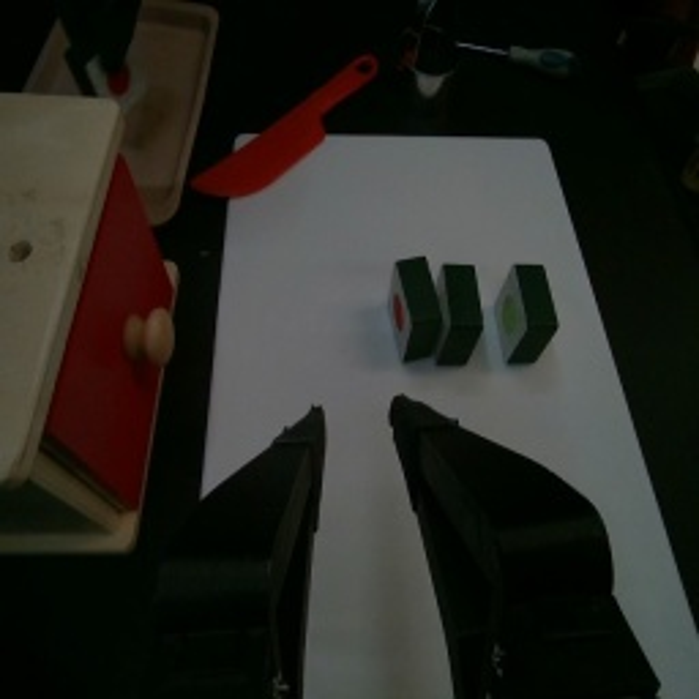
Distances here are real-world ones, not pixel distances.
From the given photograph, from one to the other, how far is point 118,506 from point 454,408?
0.666ft

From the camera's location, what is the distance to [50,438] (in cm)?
16.2

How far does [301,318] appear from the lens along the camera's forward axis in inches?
11.56

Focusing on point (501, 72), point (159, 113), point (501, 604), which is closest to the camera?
point (501, 604)

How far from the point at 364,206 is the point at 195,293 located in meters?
0.139

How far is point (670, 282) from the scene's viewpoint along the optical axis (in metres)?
0.325

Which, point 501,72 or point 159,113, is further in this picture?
point 501,72

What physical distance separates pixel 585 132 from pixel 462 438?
15.07 inches

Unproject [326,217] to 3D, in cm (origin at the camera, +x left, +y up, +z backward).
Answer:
(2.0, 8.3, -33.0)

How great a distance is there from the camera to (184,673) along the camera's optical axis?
0.066 m

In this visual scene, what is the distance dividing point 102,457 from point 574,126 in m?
0.430

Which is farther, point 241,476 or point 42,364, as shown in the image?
point 42,364

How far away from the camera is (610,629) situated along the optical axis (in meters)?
0.067

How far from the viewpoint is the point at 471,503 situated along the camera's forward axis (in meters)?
0.081

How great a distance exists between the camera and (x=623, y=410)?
28.0 cm

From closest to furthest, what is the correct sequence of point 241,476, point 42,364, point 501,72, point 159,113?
point 241,476 < point 42,364 < point 159,113 < point 501,72

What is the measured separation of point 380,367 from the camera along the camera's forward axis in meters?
0.283

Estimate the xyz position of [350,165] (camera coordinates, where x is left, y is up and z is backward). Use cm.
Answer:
(0.1, 12.2, -35.3)

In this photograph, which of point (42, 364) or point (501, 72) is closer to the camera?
point (42, 364)

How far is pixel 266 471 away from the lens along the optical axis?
0.322 feet

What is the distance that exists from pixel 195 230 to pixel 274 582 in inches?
11.34

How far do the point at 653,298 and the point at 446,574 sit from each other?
12.02 inches

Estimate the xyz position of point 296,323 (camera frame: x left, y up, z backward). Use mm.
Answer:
(38, 18, -292)
